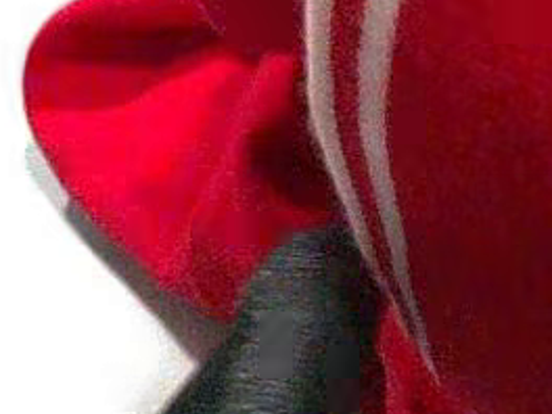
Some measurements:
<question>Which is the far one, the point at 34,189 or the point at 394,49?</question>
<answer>I think the point at 34,189.</answer>
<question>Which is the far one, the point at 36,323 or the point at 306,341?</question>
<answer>I think the point at 36,323.</answer>
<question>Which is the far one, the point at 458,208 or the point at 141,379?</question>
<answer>I think the point at 141,379.</answer>
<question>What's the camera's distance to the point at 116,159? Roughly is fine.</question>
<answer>9 in.</answer>
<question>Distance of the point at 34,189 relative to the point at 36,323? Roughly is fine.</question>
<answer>Around 2 in, point to point.</answer>
